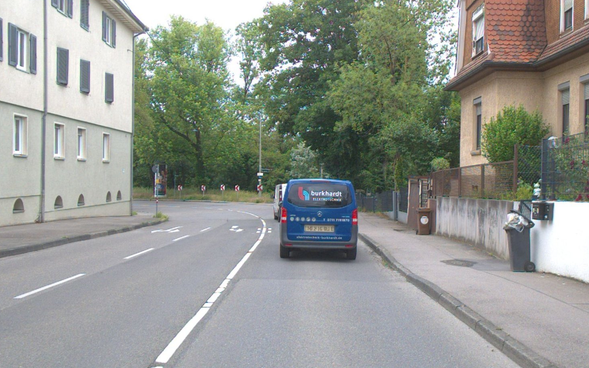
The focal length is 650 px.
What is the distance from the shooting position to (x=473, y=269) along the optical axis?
41.3 feet

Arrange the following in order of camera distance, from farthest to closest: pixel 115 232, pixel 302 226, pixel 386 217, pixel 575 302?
1. pixel 386 217
2. pixel 115 232
3. pixel 302 226
4. pixel 575 302

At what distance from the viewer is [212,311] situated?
8.47 m

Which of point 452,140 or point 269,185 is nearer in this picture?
point 452,140

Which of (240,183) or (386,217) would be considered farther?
(240,183)

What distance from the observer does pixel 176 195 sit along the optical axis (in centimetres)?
7473

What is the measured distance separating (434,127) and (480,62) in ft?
26.9

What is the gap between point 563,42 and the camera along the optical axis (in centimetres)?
1807

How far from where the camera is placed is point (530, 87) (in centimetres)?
1968

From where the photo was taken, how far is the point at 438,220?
2185cm

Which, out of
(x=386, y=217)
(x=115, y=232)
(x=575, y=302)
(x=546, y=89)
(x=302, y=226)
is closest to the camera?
(x=575, y=302)

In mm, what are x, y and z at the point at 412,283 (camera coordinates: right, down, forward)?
(2092, 1682, 11403)

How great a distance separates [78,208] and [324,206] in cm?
1950

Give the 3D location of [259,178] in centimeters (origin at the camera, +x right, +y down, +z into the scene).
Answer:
(-394, -54, 7295)

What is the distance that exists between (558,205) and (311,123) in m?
33.0

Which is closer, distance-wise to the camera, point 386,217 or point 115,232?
point 115,232

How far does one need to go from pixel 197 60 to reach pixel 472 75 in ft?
159

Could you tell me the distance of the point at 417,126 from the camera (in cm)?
2718

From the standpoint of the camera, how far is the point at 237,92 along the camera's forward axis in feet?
260

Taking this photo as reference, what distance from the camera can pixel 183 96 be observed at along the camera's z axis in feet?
223

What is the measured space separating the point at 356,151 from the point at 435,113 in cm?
1857

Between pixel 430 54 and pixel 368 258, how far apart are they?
669 inches

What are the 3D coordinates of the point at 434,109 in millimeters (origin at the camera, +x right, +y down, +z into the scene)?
(6275, -3185, 28899)
